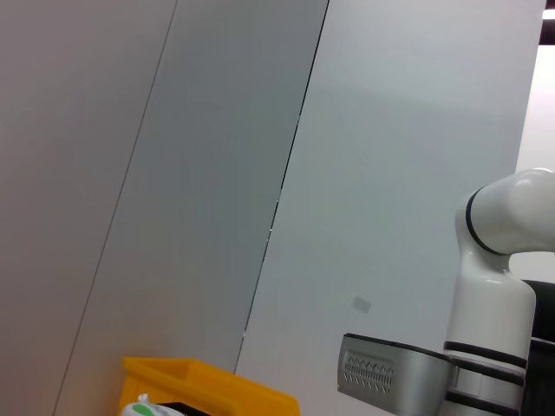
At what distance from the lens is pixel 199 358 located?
2.804ft

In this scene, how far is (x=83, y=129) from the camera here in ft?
1.912

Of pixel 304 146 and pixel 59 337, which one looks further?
pixel 304 146

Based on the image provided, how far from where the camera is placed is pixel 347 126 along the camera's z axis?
99.8 cm

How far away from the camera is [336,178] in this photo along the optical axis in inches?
38.79

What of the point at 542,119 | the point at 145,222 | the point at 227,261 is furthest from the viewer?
the point at 542,119

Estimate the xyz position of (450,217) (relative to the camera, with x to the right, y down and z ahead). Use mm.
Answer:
(307, 12, 910)

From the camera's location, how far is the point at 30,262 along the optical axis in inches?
21.67

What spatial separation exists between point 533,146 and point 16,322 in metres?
2.320

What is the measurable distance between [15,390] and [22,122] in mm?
278

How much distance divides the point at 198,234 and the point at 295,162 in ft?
0.970

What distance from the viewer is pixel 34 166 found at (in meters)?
0.536

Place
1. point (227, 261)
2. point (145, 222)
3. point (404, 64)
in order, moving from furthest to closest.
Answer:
point (404, 64)
point (227, 261)
point (145, 222)

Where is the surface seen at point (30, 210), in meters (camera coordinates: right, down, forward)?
(-0.244, 0.000, 0.541)

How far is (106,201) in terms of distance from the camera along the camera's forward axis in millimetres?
628

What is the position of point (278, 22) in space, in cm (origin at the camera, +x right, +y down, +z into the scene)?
(1.3, -32.1, 91.0)

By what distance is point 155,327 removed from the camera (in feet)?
2.440

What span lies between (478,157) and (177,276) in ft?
1.797

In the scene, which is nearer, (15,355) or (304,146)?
(15,355)

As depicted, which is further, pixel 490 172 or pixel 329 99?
pixel 329 99

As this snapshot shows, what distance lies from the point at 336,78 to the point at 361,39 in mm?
88

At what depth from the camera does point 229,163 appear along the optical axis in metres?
0.842

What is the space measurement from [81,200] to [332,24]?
66.5cm
